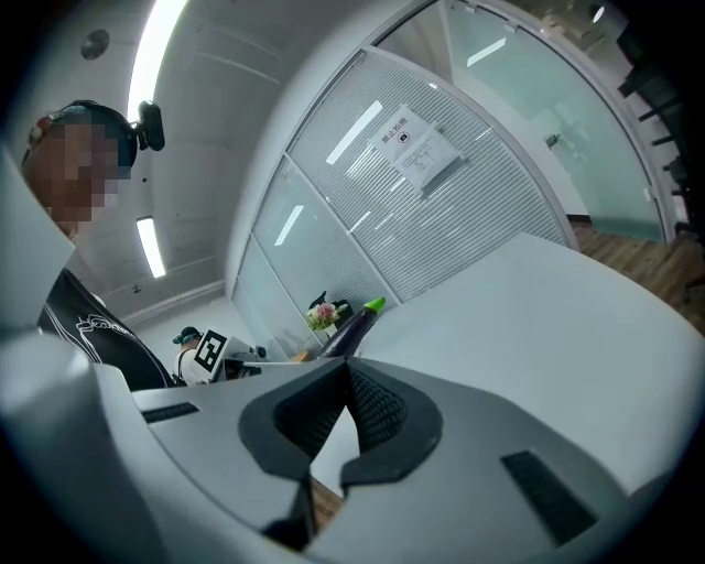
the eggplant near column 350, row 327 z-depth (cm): 21
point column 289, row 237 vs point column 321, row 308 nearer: point column 321, row 308
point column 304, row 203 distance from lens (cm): 137
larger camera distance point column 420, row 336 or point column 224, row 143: point column 224, row 143
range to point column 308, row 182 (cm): 126
